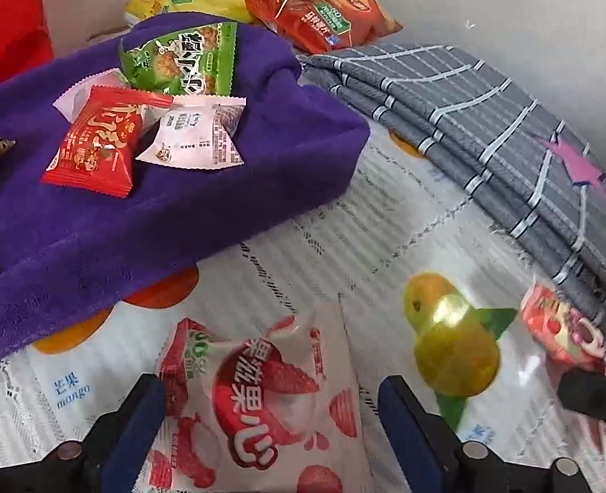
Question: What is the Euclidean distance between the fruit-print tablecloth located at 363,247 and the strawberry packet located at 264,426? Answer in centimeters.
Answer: Around 10.5 cm.

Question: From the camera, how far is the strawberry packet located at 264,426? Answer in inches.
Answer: Around 3.9 in.

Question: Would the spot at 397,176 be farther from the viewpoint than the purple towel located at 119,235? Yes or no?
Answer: Yes.

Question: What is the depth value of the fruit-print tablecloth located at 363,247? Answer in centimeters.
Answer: Around 17.6 cm.

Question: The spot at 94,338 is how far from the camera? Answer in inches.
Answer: Around 4.7 in.

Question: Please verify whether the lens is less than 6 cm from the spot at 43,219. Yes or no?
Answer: No.

